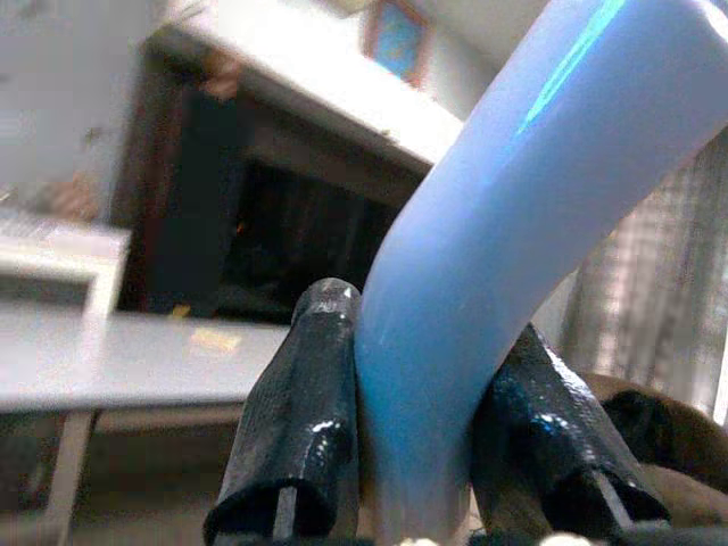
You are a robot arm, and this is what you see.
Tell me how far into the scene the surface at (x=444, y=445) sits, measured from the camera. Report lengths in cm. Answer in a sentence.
The camera sees the surface at (x=444, y=445) at a depth of 6.7 cm.
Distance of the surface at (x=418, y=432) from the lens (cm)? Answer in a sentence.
The distance between the lens and the surface at (x=418, y=432) is 6.6 cm.
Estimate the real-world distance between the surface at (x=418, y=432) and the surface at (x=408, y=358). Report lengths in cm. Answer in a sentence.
Measured point to point, the surface at (x=418, y=432) and the surface at (x=408, y=358) are 1.2 cm apart.
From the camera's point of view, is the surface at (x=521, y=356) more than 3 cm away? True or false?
true
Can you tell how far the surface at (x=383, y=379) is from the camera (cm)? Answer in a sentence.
From the look of it, the surface at (x=383, y=379) is 6.5 cm from the camera.
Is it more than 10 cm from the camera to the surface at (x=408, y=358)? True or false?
false
